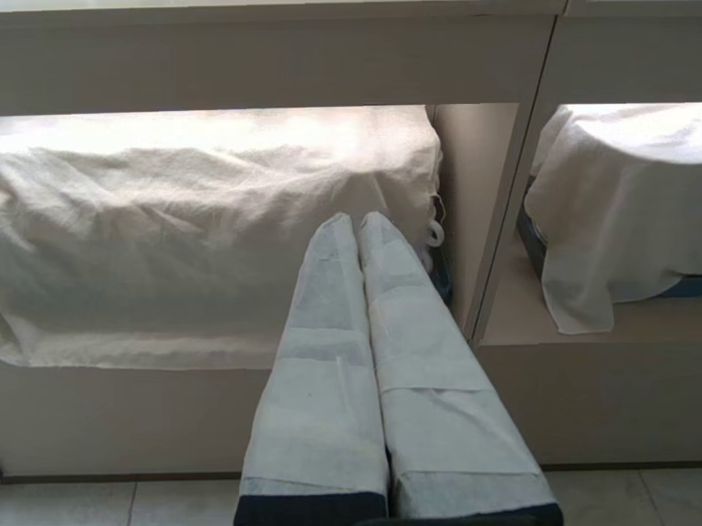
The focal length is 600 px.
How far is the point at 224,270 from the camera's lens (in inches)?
33.24

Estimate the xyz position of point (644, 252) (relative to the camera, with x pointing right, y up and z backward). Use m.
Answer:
(0.425, 0.016, -0.888)

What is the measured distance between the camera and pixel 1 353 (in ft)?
2.716

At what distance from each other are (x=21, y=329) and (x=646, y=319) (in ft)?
3.104

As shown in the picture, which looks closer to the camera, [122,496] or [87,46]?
[87,46]

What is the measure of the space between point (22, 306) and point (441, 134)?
0.682m

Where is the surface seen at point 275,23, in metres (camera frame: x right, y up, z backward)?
(-0.069, 0.217, -0.529)

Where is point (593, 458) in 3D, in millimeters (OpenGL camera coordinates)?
(460, -373, -1152)

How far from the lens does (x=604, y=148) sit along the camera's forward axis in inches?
33.20

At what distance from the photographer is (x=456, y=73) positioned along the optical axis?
58.5 centimetres

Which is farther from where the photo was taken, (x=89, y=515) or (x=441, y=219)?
(x=89, y=515)

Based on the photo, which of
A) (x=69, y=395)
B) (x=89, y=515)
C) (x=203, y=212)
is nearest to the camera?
(x=203, y=212)

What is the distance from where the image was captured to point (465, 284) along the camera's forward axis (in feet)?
2.775

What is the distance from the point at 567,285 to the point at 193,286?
564mm

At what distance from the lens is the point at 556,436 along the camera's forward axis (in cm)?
108.5

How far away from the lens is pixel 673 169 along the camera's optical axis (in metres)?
0.820

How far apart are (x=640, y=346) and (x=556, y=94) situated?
1.574ft

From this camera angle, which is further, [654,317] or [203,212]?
[654,317]

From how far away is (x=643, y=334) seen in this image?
0.918m

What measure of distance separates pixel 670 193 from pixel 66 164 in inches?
33.70

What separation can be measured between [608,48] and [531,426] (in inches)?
26.95

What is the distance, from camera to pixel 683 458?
1172 mm

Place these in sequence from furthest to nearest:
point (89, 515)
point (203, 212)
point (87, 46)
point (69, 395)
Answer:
point (89, 515), point (69, 395), point (203, 212), point (87, 46)
